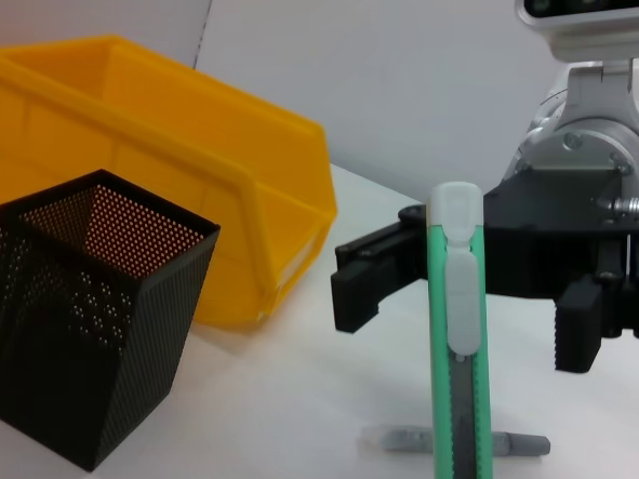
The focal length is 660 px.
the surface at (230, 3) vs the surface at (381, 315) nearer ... The surface at (381, 315)
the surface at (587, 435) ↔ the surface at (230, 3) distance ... 23.8 inches
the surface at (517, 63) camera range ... 29.2 inches
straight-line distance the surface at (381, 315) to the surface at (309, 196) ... 4.3 inches
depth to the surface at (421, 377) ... 18.3 inches
